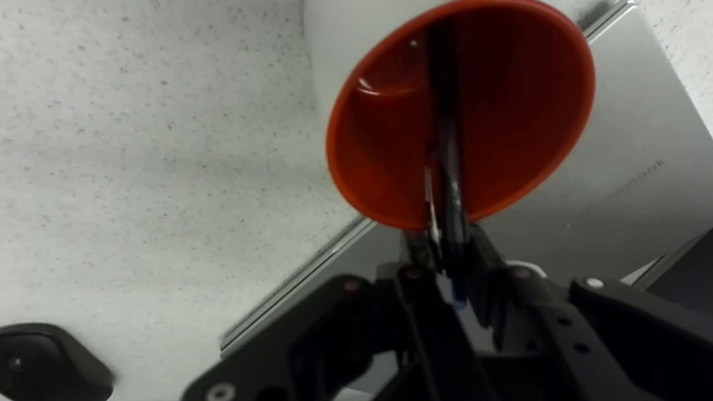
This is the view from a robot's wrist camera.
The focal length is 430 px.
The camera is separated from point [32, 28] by 7.2 inches.
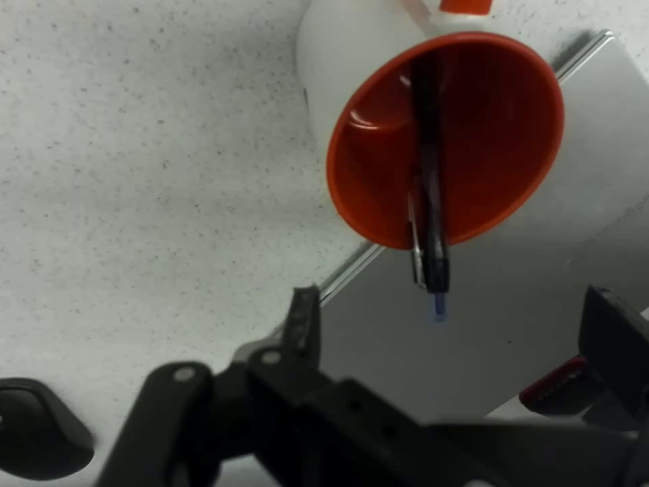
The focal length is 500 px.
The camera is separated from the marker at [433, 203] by 7.5 inches.
